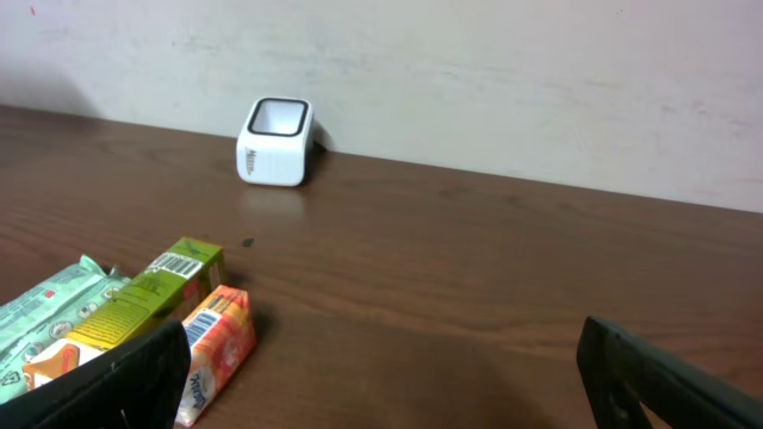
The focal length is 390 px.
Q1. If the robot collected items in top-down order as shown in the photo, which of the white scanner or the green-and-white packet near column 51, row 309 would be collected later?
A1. the green-and-white packet

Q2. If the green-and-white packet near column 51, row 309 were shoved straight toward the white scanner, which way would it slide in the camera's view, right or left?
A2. right

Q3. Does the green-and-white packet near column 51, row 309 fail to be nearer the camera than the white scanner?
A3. no

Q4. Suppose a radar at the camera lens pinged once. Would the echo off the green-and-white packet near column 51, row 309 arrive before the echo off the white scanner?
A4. yes

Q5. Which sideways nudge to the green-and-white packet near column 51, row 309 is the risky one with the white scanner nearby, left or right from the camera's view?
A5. right

